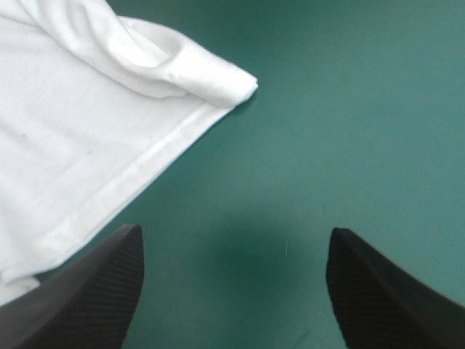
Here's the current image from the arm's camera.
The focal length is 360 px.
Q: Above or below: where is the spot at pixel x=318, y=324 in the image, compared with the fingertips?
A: below
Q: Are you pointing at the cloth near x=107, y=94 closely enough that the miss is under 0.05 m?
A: no
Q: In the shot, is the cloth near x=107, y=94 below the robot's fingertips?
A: no
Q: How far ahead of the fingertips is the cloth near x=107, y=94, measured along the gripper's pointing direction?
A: 17.4 cm
